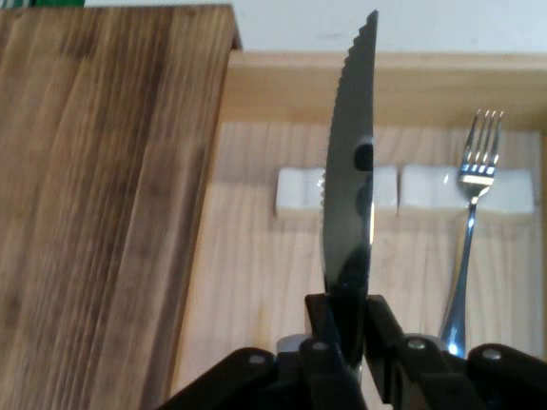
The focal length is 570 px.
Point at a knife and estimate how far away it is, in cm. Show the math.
Position in the image: (349, 168)
Edges: (324, 188), (372, 189)
Size in pixels = √((372 - 324)² + (189 - 188)²) = 48 px
Real size ≈ 1.3 cm
Distance = focal length × real size / size in pixels = 570 × 1.3 / 48 = 15.4 cm
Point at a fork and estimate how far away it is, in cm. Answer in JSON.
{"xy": [480, 156], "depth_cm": 47.9}
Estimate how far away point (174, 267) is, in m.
0.408
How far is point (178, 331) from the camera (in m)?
0.395
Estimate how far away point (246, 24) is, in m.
0.642
